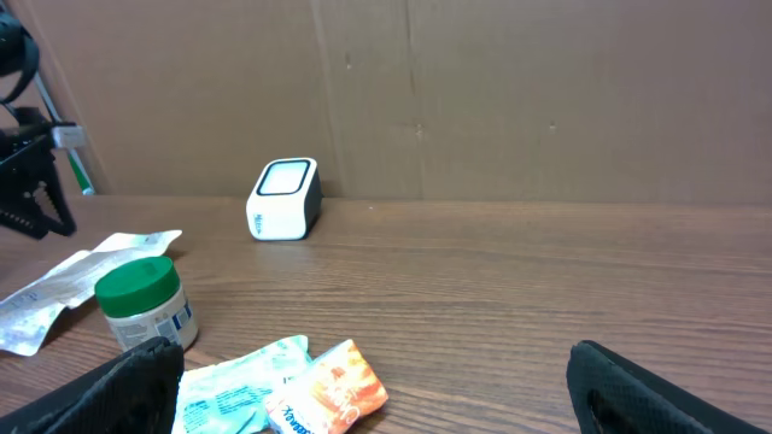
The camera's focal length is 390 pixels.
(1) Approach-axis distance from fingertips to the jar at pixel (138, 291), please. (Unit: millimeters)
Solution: Approx. 206 mm.
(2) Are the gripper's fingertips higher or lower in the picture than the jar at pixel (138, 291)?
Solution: The gripper's fingertips are lower in the picture.
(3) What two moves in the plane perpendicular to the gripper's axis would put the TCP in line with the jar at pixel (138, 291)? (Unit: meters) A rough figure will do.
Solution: To line the gripper up with the jar at pixel (138, 291) in its own frame, it should move 0.21 m to the left and 0.13 m down.
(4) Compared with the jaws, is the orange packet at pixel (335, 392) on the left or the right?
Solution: Hmm, left.
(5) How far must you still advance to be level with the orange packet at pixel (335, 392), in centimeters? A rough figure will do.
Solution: Close to 13 cm.
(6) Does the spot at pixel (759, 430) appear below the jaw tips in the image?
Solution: Yes.
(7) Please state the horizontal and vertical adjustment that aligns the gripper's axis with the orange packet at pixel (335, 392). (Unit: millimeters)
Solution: Shift 34 mm to the left and 156 mm down.
